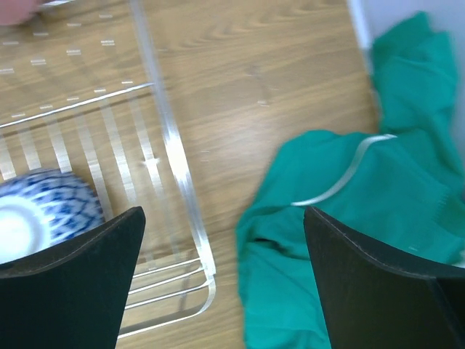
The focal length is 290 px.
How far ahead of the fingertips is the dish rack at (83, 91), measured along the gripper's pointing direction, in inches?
8.0
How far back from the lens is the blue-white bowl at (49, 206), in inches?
10.1
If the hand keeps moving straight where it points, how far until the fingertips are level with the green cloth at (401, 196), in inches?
3.2
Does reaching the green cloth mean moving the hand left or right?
right
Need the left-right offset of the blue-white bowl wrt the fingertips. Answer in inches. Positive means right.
-6.4
